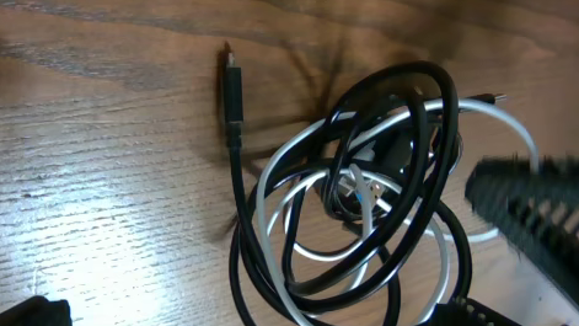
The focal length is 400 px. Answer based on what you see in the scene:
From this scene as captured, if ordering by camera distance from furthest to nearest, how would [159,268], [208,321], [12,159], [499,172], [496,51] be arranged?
1. [496,51]
2. [208,321]
3. [159,268]
4. [499,172]
5. [12,159]

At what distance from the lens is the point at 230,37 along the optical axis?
15.7cm

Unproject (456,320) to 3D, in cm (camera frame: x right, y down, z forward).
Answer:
(3.8, 3.6, 9.4)

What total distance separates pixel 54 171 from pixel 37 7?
0.180 feet

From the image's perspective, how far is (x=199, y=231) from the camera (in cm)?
18.2

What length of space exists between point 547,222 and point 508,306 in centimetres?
34.1

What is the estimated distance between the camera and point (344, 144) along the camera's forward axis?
0.566ft

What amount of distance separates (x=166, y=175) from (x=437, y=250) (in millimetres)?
226

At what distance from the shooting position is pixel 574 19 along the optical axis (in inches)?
11.53

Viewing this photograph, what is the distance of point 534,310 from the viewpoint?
0.488m

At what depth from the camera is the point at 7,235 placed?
135 millimetres

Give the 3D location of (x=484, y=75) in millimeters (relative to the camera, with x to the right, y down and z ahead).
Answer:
(120, -54, 261)

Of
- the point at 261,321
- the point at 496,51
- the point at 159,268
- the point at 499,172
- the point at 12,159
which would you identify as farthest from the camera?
the point at 496,51

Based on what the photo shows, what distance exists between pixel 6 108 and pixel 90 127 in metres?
0.026

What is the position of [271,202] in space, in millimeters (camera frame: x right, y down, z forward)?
(-10, 19, 196)

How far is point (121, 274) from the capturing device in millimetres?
166

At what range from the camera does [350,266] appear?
0.485ft

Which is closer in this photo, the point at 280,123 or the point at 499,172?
the point at 499,172

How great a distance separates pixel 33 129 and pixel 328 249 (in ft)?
0.545

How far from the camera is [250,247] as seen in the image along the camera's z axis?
0.514 feet

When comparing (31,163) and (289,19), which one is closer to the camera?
(31,163)

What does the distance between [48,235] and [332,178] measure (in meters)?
0.117

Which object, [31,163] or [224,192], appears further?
[224,192]
